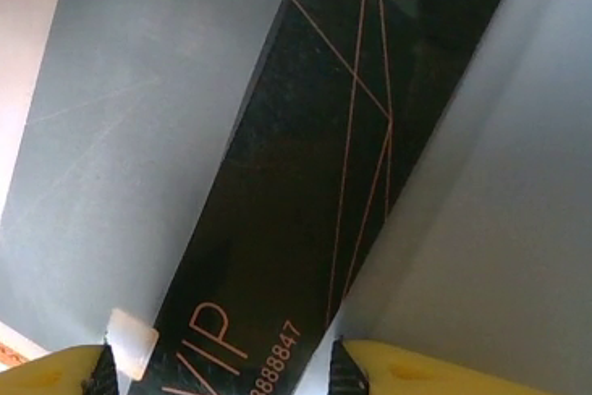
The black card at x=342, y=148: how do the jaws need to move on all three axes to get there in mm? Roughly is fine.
16mm right, 34mm up and 7mm forward.

